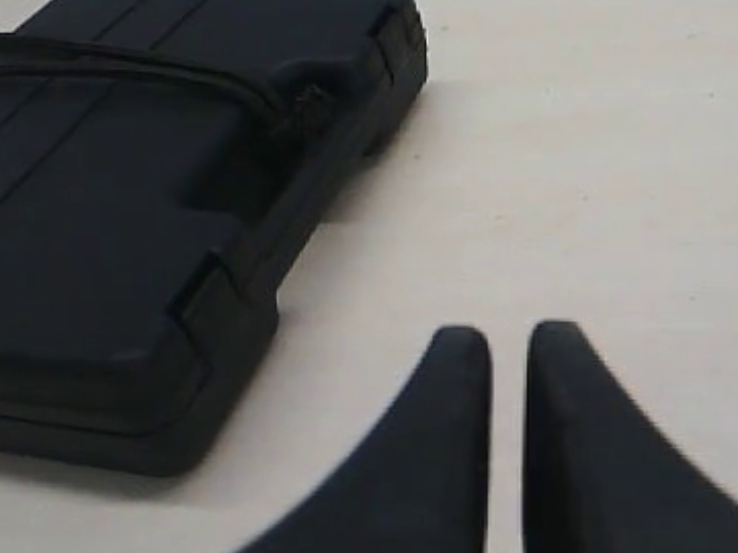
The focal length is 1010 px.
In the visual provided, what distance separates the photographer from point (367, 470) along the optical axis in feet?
0.275

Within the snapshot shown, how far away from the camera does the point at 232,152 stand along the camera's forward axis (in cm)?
37.4

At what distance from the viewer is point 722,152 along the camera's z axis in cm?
41.5

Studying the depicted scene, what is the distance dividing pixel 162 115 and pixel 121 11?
10.3 cm

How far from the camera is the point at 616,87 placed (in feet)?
1.543

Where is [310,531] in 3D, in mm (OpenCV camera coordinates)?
(-4, 18, 74)

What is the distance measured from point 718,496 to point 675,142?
0.371m

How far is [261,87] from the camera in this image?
1.276 feet

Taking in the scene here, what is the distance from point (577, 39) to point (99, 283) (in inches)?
11.59

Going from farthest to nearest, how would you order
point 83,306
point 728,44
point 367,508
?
point 728,44, point 83,306, point 367,508

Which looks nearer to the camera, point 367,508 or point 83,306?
point 367,508

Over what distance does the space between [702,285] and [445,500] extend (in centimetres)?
30.2

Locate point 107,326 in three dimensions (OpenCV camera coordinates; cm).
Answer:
(-7.6, 1.4, 31.0)

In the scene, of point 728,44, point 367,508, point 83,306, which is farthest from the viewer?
point 728,44

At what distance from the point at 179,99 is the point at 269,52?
0.043 meters

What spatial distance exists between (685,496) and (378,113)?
0.362m

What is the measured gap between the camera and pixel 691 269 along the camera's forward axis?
0.365m

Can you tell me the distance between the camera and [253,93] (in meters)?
0.387

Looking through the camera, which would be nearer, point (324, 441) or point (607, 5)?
point (324, 441)

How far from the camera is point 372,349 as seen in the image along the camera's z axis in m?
0.369

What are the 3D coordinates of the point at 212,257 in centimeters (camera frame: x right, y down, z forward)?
(-4.9, -0.7, 32.9)

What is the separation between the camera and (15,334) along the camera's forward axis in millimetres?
316
